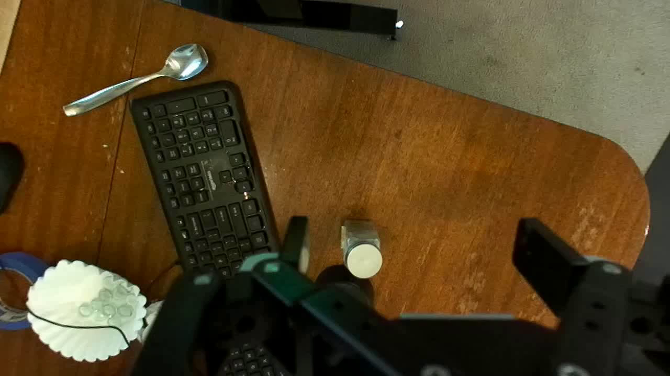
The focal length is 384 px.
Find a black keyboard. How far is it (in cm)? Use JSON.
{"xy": [208, 167], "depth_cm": 51.0}
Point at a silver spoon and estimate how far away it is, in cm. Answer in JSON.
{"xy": [185, 62], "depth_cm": 48.4}
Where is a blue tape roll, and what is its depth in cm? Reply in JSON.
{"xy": [23, 265], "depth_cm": 52.3}
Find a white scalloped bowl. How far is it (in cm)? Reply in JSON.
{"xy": [68, 284], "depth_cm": 50.3}
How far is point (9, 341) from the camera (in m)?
0.576
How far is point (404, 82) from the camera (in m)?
0.514
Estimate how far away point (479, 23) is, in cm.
124.7
